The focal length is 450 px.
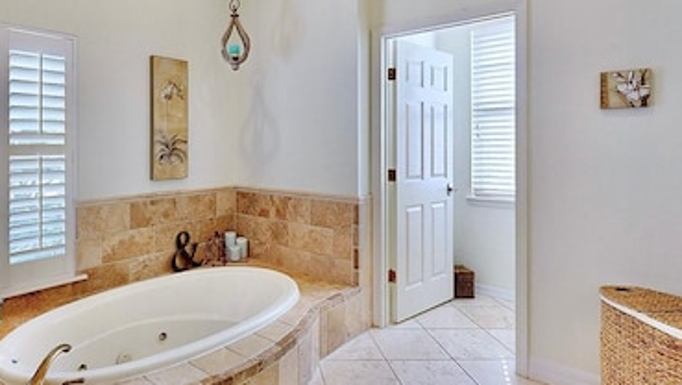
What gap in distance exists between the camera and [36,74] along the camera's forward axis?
216 cm

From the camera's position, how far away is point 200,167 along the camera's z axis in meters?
3.28

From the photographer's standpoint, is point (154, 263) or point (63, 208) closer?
point (63, 208)

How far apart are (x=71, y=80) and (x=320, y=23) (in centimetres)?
169

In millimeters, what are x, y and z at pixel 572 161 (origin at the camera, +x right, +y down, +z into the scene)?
(1118, -177, 2532)

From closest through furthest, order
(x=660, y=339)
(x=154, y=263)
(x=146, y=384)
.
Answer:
1. (x=146, y=384)
2. (x=660, y=339)
3. (x=154, y=263)

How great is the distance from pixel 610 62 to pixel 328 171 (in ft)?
5.41

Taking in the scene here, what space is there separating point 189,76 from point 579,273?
104 inches

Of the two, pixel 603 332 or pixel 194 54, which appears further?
pixel 194 54

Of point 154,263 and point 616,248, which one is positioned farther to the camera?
point 154,263

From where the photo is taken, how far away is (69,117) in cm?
235

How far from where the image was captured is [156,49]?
2.85 meters

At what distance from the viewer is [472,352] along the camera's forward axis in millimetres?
3056

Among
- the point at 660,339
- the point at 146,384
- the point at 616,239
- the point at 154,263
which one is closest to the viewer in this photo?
the point at 146,384

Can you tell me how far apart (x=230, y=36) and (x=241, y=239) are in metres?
1.53

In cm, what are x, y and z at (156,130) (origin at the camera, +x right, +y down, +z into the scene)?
(-128, -42, 289)

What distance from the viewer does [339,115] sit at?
10.1 feet

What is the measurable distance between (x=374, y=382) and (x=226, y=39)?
2.25 metres

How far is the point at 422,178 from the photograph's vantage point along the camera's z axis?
3.47 meters

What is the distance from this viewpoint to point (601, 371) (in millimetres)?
2407

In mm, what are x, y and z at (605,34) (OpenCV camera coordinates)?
(1230, -780, 2373)

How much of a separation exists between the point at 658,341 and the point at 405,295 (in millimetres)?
1547

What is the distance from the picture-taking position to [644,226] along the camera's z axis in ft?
7.91
